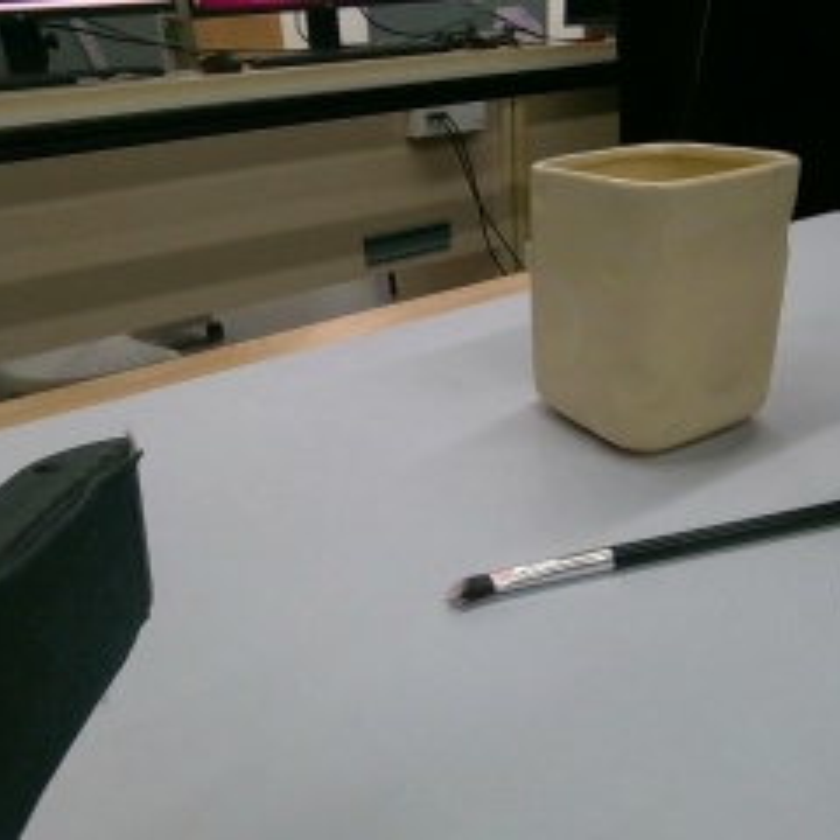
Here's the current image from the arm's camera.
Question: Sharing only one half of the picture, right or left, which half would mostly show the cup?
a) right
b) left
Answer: a

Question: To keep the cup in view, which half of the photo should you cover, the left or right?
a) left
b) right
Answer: a

